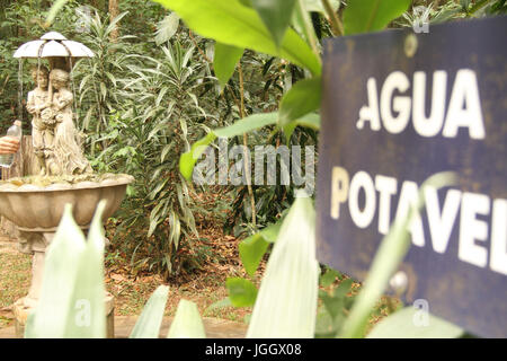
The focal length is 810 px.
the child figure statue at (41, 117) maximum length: 0.51 metres
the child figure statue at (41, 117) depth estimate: 3.82 metres
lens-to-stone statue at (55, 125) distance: 3.85 metres
